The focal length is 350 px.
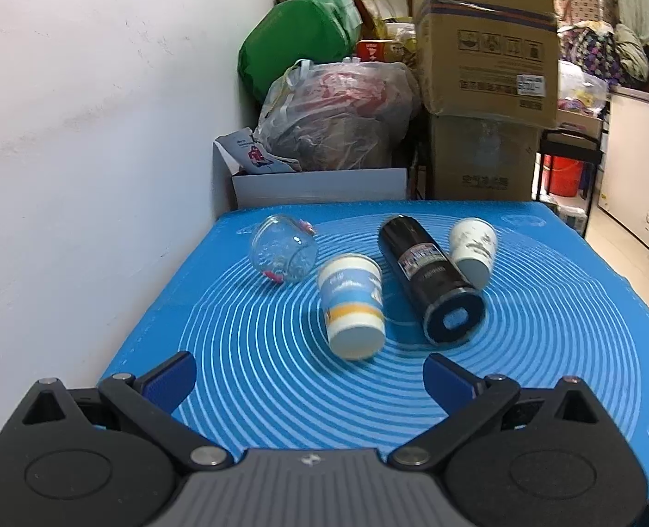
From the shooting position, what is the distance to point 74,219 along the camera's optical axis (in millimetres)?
304

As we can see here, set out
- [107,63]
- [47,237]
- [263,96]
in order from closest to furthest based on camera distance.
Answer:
[47,237]
[107,63]
[263,96]

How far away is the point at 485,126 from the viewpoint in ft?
2.049

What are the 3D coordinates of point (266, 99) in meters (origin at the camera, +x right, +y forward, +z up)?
(-0.141, 0.774, 0.405)

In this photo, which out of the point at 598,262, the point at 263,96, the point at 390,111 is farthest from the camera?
the point at 263,96

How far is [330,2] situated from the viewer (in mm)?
693

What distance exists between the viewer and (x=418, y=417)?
0.830 ft

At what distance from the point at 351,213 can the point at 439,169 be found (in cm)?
23.9

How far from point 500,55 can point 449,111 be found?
15.4cm

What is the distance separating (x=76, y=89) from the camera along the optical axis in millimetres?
280

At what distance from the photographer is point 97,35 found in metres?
0.290

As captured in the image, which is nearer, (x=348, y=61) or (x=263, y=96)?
(x=348, y=61)

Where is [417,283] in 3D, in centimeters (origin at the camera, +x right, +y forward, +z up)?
(9.2, 33.3, -2.0)

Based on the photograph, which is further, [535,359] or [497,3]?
[497,3]

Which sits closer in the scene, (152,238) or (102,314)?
(102,314)

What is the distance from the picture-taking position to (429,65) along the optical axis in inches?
21.33

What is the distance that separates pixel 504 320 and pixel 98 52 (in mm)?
582

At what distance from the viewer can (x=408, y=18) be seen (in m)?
1.359

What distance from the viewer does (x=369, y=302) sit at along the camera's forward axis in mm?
309

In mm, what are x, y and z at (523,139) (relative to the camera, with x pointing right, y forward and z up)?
(428, 617, 268)

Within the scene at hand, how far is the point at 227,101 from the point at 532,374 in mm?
778

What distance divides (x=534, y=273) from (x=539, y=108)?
1.118 ft

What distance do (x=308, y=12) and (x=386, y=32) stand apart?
0.686m
